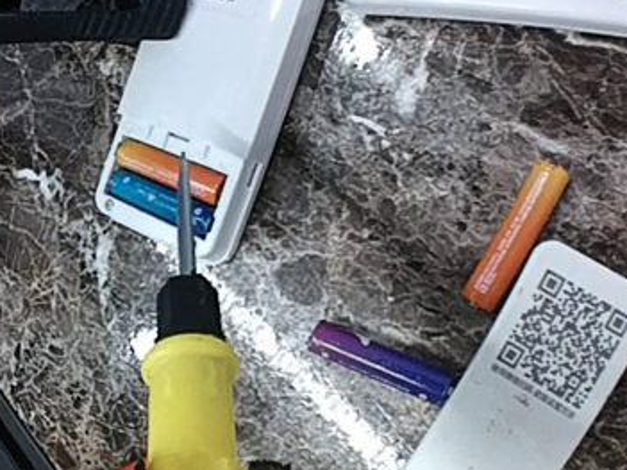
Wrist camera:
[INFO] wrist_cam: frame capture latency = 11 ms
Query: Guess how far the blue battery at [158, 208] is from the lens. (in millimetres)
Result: 190 mm
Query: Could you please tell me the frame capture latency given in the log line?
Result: 11 ms
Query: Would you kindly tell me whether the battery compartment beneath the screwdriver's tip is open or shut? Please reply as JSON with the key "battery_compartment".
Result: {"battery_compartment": "open"}
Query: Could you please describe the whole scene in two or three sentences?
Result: A screwdriver points at a white remote holding two batteries, on a shiny surface with a marbled pattern. Two more batteries lie loose on the surface, near a white object with a QR code on it. Parts of other objects can be seen at the edges of the photo.
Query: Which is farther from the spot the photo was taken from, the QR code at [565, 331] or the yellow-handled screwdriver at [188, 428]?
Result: the QR code
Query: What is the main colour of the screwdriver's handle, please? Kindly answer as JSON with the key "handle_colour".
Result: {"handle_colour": "yellow"}
